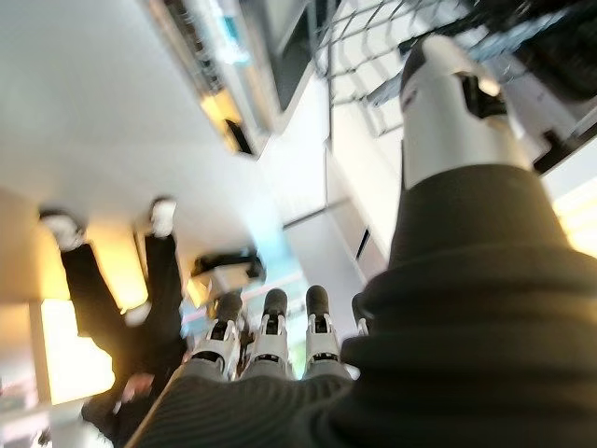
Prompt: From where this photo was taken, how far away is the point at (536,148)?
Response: 36.9 centimetres.

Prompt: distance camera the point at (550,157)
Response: 35.7 centimetres.

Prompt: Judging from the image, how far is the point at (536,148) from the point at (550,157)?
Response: 2.0 centimetres.

